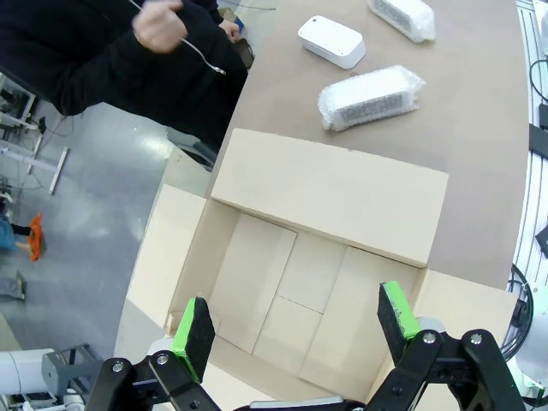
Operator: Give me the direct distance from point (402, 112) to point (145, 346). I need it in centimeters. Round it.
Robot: roughly 190 cm
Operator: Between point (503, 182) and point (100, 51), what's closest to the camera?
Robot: Pretty sure it's point (503, 182).
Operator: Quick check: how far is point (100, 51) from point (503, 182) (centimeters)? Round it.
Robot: It comes to 81 cm.
